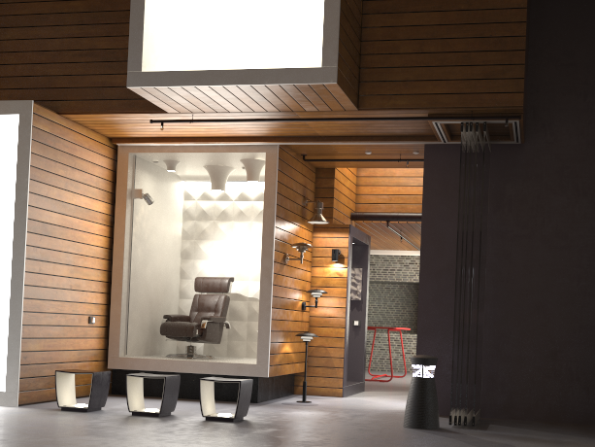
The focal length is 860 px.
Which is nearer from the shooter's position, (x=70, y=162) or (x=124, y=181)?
(x=70, y=162)

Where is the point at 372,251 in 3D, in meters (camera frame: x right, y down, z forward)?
(1.54, 0.57, 17.67)

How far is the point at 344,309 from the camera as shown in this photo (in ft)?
37.4

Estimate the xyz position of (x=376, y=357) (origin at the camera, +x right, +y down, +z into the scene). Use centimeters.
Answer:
(176, 299, 1905)

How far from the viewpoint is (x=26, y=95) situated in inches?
378

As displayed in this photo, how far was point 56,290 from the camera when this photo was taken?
9375mm

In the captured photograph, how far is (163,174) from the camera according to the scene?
11546 millimetres

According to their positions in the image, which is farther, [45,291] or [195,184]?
[195,184]

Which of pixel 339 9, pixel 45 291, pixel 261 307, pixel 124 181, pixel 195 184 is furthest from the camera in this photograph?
pixel 195 184

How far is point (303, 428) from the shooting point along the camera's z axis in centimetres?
769

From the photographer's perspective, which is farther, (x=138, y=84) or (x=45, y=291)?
(x=45, y=291)

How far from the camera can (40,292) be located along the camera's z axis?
9.07 meters

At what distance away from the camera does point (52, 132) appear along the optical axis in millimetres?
9360

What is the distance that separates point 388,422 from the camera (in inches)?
332

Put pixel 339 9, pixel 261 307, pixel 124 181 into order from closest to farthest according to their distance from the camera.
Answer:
1. pixel 339 9
2. pixel 261 307
3. pixel 124 181

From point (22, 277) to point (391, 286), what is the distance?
40.6ft

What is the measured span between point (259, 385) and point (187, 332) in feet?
4.13

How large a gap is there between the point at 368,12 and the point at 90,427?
4.73 m

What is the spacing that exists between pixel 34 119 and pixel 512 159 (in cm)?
507

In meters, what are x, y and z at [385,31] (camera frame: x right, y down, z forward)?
(0.87, -1.86, 8.60)

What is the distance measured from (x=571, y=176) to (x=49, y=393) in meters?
6.08

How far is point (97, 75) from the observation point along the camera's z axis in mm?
9405

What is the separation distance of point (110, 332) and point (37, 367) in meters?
1.48
